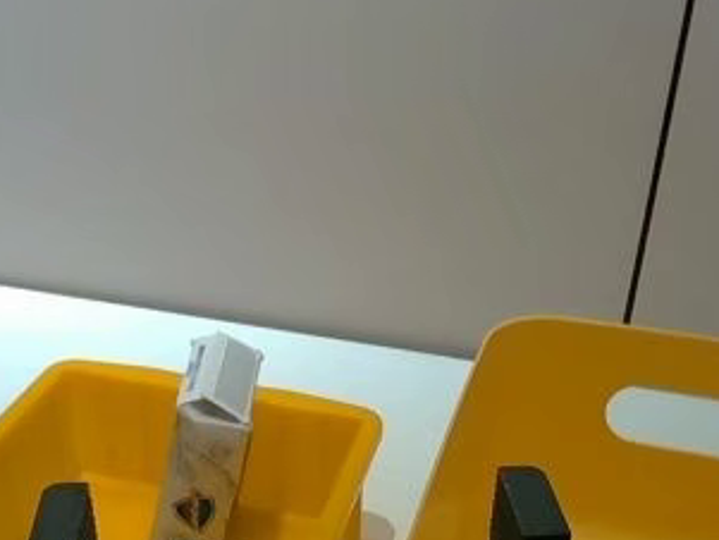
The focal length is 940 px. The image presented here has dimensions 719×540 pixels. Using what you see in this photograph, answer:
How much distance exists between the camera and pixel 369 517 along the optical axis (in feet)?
1.616

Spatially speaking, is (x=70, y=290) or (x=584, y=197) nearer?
(x=584, y=197)

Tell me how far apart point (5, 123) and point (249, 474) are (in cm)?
32.3

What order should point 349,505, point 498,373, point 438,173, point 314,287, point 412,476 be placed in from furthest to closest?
point 314,287, point 438,173, point 412,476, point 498,373, point 349,505

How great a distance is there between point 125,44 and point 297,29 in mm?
113

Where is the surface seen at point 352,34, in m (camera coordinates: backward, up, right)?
(-0.559, 0.134, -0.006)

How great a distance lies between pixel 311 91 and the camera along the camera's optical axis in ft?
1.906

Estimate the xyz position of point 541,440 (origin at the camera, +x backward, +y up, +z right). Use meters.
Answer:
(-0.474, -0.086, 0.090)

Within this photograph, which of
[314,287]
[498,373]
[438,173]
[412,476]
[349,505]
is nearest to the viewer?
[349,505]

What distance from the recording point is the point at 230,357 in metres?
0.418

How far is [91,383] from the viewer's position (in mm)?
467

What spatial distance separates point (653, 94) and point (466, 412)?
9.41 inches

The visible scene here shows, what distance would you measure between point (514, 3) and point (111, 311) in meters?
0.341

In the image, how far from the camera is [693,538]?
18.66 inches

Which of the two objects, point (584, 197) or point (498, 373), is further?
point (584, 197)

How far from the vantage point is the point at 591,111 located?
1.810 feet

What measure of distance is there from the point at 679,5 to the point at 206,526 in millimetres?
356

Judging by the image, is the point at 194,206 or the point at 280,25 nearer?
the point at 280,25

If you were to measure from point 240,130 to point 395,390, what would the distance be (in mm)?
193

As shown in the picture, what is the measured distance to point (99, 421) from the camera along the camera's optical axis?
0.477 meters

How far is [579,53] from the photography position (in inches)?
21.15

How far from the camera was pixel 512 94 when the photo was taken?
0.557 meters

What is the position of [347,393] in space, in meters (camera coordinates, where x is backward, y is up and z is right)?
(-0.599, -0.079, -0.008)
